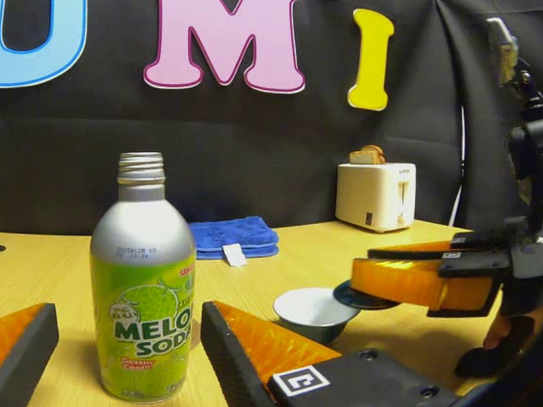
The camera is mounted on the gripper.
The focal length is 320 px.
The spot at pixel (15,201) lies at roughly 401 millimeters from the camera.
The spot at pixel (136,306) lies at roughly 148 millimeters from the camera.
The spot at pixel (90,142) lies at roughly 436 millimeters from the camera.
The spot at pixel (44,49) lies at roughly 343 millimeters from the camera.
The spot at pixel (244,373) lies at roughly 99 millimeters from the camera.
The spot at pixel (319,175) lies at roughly 673 millimeters from the camera.
